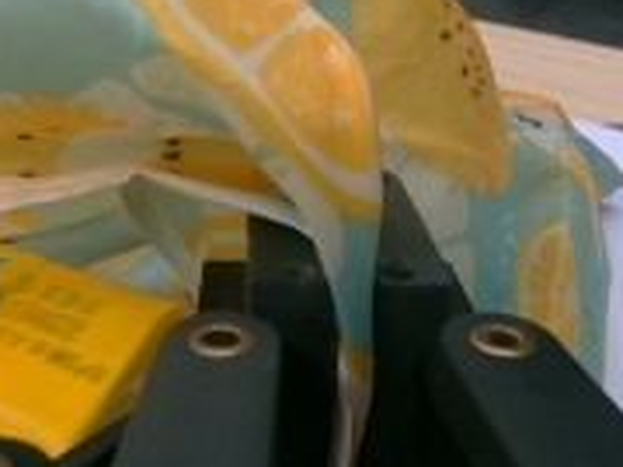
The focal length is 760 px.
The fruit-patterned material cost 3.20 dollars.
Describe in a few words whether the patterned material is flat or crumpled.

Crumpled and folded

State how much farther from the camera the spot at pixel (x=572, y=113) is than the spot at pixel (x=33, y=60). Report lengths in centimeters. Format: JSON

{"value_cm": 25.7}

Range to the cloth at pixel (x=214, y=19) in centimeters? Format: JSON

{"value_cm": 7.9}

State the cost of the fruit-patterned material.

The fruit-patterned material cost 3.20 dollars.

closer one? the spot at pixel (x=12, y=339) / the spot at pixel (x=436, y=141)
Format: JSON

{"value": "spot at pixel (x=12, y=339)"}

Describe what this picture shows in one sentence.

A black two-fingered gripper has a crumpled, blue-green fruit-print material between its fingers, with a yellow printed item at the left.

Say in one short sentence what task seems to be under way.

The gripper seems to be handling a piece of fruit-patterned material.

